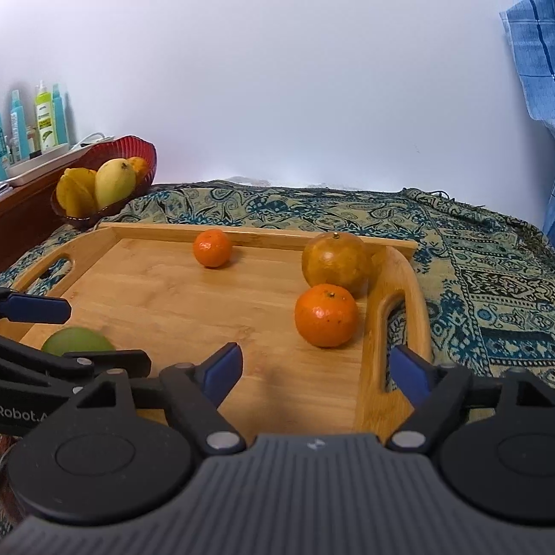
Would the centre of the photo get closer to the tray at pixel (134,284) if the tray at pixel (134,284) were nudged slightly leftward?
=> No
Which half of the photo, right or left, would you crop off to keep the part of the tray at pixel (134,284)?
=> Right
